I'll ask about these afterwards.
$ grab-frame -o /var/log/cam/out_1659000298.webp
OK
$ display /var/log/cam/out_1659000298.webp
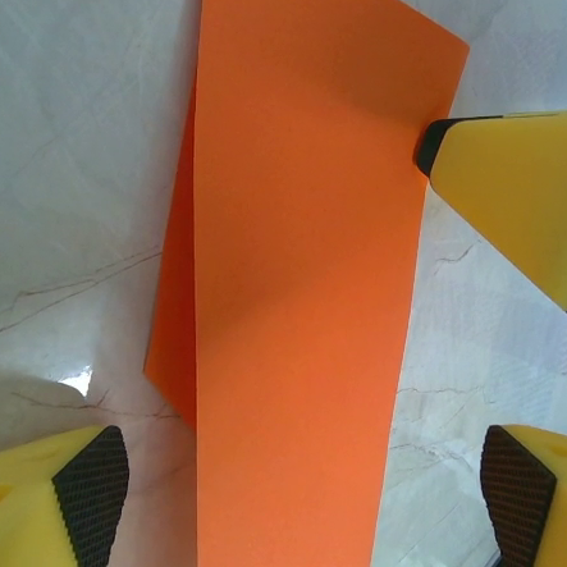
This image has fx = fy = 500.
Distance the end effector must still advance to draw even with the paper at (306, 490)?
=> 1.5 in
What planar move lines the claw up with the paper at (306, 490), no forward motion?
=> right by 0.1 in, down by 2.2 in
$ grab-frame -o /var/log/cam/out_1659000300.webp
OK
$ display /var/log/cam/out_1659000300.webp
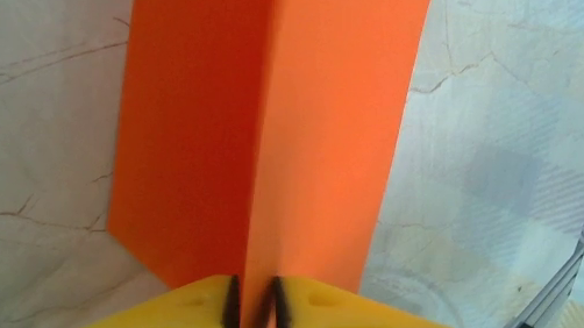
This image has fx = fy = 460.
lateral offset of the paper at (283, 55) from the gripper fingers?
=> right by 0.2 in
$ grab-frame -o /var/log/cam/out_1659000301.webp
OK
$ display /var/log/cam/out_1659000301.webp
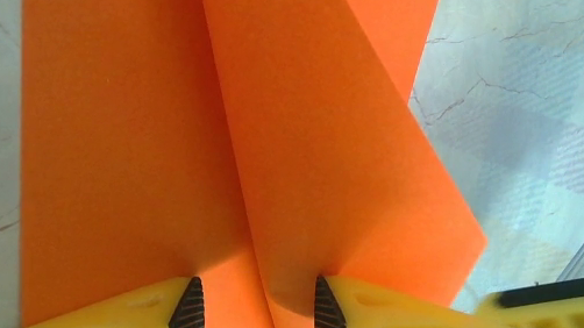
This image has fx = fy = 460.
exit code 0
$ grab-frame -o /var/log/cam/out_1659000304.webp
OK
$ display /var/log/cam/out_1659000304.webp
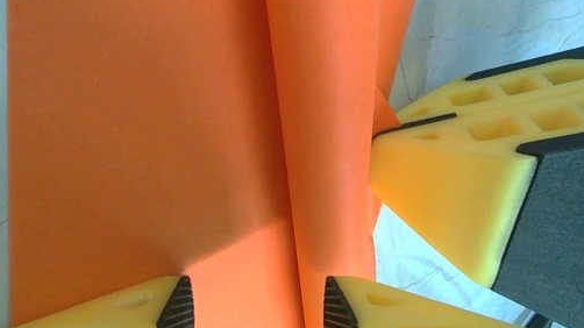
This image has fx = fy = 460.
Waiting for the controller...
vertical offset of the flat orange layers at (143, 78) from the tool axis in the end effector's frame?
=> up by 1.9 in
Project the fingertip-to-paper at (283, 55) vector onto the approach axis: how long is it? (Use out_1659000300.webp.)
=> 0.5 in
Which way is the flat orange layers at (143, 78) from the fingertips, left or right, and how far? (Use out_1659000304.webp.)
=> left by 0.7 in
